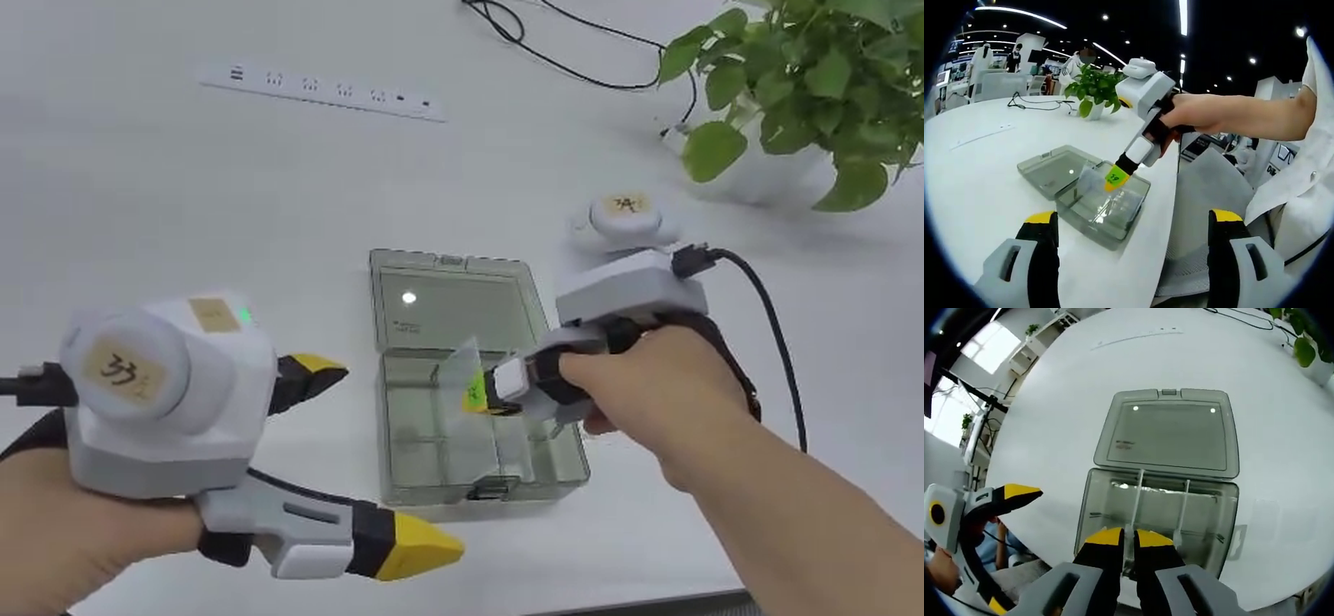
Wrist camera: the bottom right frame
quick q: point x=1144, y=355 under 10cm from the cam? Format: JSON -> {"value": false}
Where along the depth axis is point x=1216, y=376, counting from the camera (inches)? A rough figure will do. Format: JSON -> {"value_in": 7}
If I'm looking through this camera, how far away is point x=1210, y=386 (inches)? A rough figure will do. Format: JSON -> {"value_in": 7}
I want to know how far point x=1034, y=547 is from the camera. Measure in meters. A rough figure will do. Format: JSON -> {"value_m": 0.22}
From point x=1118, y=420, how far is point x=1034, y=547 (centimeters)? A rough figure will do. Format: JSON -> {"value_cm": 30}
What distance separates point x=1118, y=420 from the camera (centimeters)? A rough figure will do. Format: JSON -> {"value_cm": 20}
